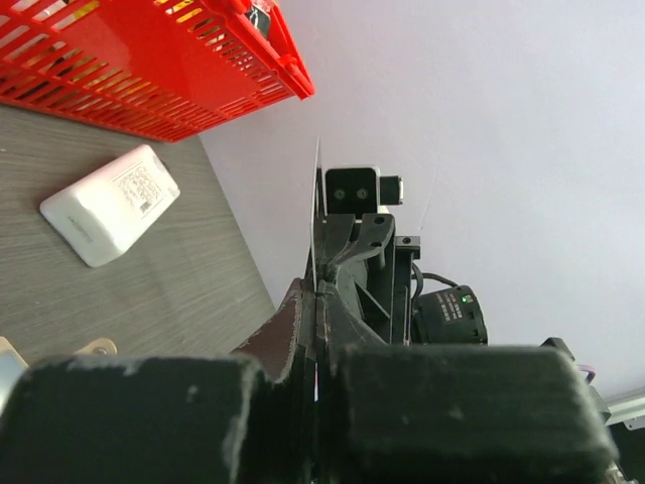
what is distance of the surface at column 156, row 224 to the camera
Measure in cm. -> 50.3 centimetres.
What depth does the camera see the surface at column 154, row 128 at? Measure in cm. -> 52.6 centimetres.
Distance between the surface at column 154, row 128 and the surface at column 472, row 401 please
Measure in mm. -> 573 millimetres.
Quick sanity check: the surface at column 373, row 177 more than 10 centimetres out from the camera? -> Yes.
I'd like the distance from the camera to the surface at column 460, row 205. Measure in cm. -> 71.0 centimetres.
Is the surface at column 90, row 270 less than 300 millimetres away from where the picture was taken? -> No.
